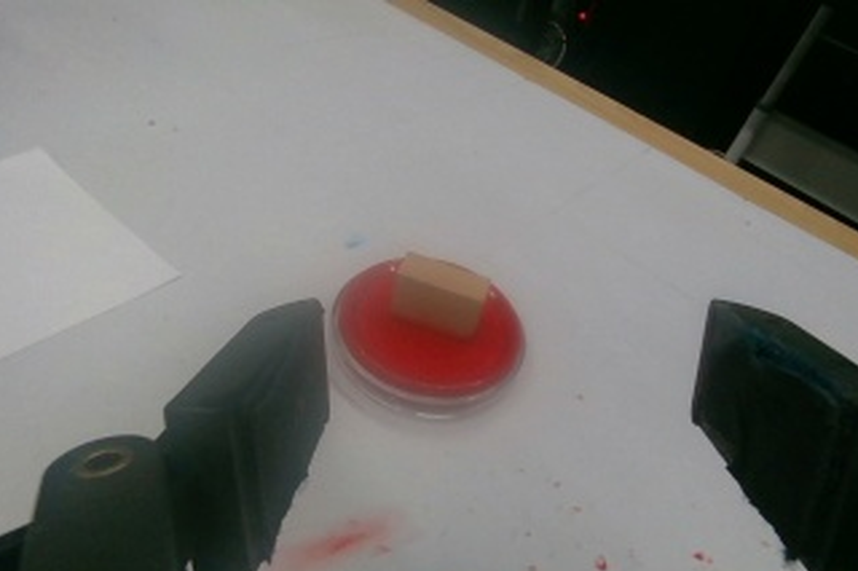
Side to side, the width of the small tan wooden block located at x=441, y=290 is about 3.5 centimeters.
